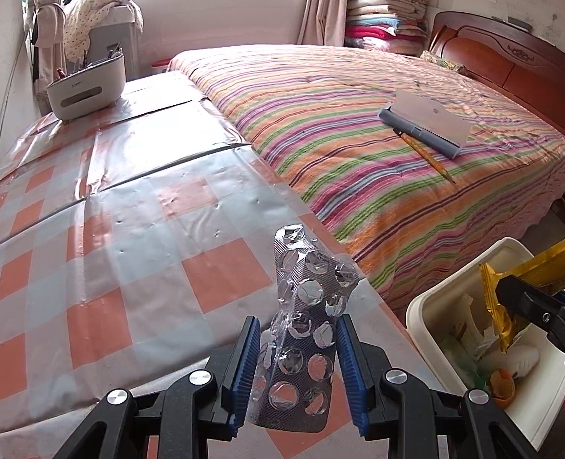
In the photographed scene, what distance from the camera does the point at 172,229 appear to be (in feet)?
0.801

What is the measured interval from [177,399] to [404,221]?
276mm

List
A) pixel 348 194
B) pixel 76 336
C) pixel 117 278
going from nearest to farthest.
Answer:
1. pixel 76 336
2. pixel 117 278
3. pixel 348 194

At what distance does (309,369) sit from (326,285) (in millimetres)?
37

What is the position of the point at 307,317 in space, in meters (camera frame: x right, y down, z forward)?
(0.010, 0.036, 0.111)

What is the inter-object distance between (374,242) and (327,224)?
5.7cm

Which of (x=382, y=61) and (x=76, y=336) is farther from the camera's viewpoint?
(x=382, y=61)

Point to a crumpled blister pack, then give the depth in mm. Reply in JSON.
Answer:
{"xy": [306, 323], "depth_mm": 110}

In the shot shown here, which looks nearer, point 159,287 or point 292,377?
point 292,377

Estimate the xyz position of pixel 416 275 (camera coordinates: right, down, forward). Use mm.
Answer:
(165, 53, 311)

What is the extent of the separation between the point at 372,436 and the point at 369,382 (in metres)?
0.017

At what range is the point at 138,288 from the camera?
0.197 m

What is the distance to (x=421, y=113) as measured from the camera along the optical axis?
412mm

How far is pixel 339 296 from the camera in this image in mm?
120

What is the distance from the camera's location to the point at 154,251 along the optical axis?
224mm

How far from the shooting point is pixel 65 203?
27.6cm

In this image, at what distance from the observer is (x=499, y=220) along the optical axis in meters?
0.461

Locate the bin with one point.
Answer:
(426, 318)

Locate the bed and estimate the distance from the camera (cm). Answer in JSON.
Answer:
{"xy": [363, 119], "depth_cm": 43.7}

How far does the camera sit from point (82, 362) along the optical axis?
146mm
